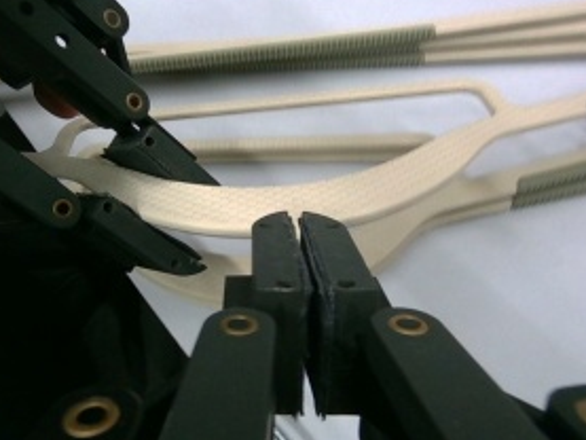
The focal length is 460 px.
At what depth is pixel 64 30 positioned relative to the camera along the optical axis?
110 millimetres

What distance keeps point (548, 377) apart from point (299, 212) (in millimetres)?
113

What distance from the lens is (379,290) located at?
7.6 cm

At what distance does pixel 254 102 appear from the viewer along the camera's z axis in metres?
0.207

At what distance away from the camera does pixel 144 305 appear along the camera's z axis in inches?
6.96

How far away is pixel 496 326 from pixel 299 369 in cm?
11.5

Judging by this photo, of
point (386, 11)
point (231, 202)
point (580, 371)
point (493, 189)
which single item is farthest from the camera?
point (386, 11)

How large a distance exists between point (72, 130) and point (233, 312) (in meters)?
0.167

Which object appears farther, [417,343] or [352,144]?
[352,144]

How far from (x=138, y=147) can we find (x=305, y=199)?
0.176 ft

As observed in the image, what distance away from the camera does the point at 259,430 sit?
1.93 inches

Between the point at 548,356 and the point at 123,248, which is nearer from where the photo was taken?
the point at 123,248

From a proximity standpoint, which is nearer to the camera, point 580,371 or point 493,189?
point 580,371

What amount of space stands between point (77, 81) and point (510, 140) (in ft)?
0.553

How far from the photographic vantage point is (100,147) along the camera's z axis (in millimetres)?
198

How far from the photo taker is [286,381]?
77 mm

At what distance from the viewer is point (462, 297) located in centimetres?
17.2

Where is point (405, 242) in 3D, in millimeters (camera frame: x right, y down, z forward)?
(42, 8, 178)

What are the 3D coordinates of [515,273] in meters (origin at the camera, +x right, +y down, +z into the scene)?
(0.081, 0.020, 0.175)

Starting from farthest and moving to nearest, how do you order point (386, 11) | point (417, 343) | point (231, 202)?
point (386, 11), point (231, 202), point (417, 343)

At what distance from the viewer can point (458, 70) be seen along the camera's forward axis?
0.214 metres

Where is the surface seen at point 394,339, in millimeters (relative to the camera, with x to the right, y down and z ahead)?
(14, 17, 66)

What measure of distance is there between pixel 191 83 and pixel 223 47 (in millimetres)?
23
